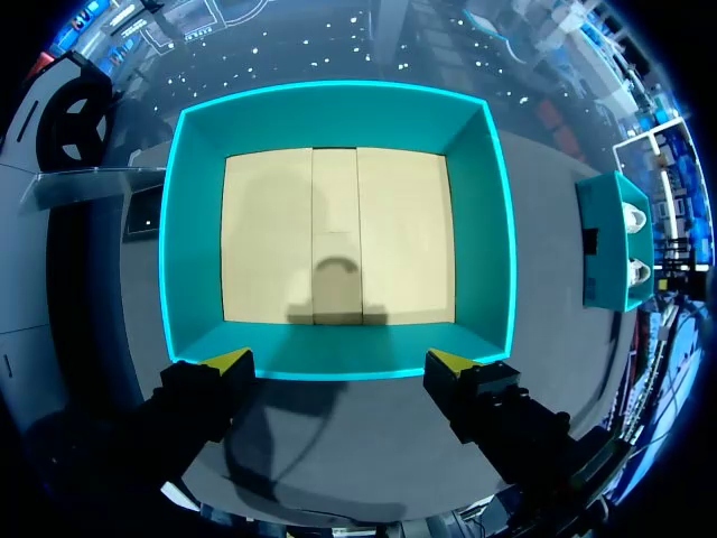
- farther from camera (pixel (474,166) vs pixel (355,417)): pixel (355,417)
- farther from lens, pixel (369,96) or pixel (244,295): pixel (244,295)
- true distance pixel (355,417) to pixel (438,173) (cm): 41.9
